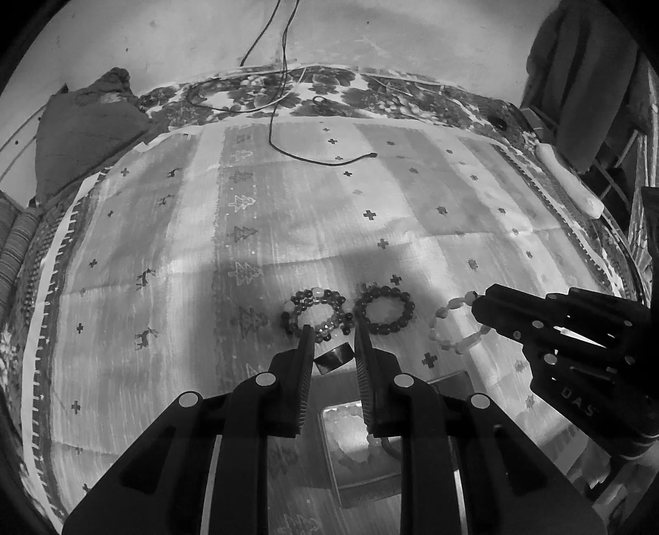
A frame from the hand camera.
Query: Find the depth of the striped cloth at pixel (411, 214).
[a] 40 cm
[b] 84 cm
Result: [a]
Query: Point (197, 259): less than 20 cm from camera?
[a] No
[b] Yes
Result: [a]
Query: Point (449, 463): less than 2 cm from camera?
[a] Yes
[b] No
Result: [b]
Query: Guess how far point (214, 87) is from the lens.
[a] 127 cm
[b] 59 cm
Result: [b]
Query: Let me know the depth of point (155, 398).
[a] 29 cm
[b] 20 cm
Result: [b]
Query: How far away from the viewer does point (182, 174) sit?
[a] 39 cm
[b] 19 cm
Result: [a]
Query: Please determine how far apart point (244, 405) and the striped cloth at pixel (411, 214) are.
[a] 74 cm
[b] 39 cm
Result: [b]
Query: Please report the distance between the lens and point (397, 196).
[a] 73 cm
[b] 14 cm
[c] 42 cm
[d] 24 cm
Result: [c]
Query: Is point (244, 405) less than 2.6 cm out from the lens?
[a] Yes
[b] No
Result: [b]
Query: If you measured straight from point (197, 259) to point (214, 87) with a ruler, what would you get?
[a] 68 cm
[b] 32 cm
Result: [a]
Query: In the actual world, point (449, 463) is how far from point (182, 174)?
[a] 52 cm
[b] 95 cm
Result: [a]
